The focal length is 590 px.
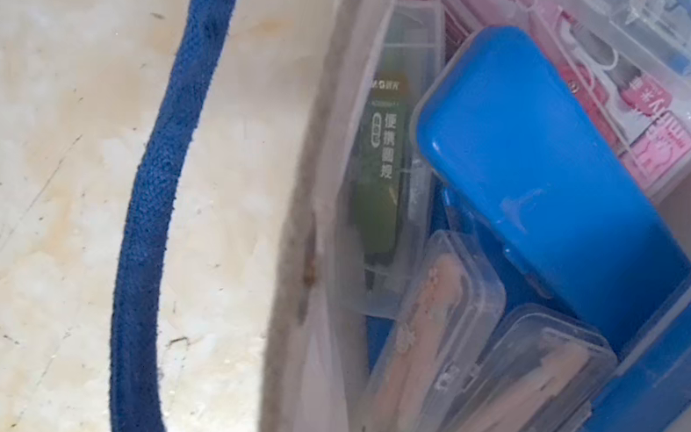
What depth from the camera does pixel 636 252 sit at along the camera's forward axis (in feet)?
0.767

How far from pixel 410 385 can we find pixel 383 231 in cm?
5.7

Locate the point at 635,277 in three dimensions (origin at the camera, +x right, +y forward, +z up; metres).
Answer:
(0.106, 0.235, -0.024)

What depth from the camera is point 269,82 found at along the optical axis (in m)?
0.321

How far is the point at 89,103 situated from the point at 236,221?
10.0cm

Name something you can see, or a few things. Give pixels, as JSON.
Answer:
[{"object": "blue handle", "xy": [152, 229]}]

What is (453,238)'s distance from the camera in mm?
228

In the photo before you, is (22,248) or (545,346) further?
(22,248)

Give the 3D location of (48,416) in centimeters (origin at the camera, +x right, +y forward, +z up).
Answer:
(-17.6, 31.9, -11.1)

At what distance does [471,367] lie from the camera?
0.748ft

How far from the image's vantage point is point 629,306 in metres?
0.236

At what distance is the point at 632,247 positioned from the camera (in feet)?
0.765

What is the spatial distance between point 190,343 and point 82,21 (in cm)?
17.3

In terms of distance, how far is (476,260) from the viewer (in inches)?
8.85

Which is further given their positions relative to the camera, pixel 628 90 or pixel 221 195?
pixel 221 195

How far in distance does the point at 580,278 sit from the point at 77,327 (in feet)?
0.846

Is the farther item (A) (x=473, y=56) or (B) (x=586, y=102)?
(B) (x=586, y=102)

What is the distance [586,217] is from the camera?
22.6 centimetres
